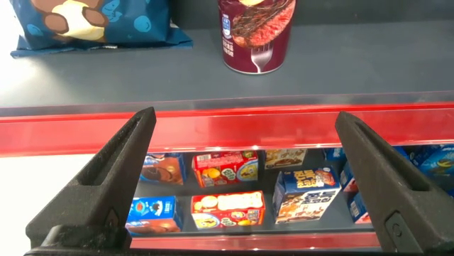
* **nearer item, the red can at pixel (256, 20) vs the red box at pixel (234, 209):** the red can
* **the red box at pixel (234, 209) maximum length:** 14.2 cm
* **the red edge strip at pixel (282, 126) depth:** 20.6 cm
